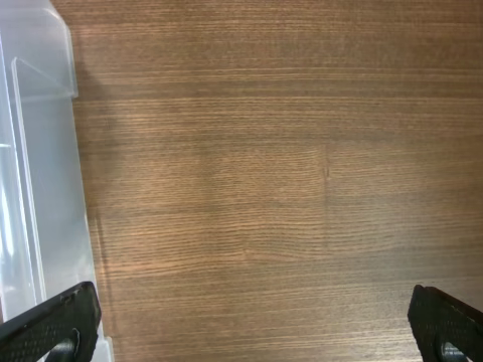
> fingers -> the container at pixel (18, 35): lateral, vertical, depth, in mm? Use signs: + is right and up and forward.
(-125, 70, 108)
